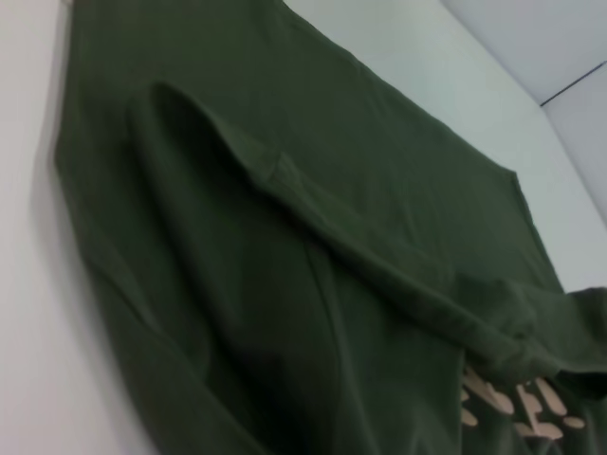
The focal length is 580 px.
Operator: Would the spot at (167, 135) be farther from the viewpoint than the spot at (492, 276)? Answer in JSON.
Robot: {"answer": false}
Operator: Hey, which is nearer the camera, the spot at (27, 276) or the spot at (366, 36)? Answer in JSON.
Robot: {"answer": "spot at (27, 276)"}
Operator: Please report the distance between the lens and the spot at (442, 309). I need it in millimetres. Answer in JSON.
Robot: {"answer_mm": 296}
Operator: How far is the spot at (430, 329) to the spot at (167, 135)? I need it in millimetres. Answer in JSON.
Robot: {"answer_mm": 163}
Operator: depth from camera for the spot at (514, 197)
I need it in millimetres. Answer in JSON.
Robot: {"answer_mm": 620}
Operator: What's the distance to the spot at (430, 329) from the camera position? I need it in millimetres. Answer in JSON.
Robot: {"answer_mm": 300}
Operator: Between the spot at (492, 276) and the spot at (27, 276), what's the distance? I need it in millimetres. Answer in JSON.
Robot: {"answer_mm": 370}
